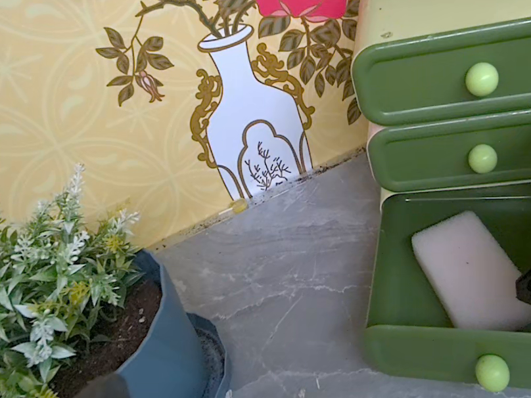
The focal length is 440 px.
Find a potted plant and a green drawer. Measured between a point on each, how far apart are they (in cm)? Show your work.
Potted plant: at (53, 307), depth ≈ 28.1 cm
Green drawer: at (416, 156), depth ≈ 35.8 cm
Offset in the image plane ≈ 26.3 cm
Depth offset = 35.8 − 28.1 = 7.7 cm
Total distance = √(offset in the image plane² + depth offset²) = √(26.3² + 7.7²) = 27.4 cm
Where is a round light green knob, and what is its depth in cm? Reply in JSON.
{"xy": [482, 74], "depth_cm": 30.5}
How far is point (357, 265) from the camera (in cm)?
47.5
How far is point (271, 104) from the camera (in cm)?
57.3
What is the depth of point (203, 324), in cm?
43.9
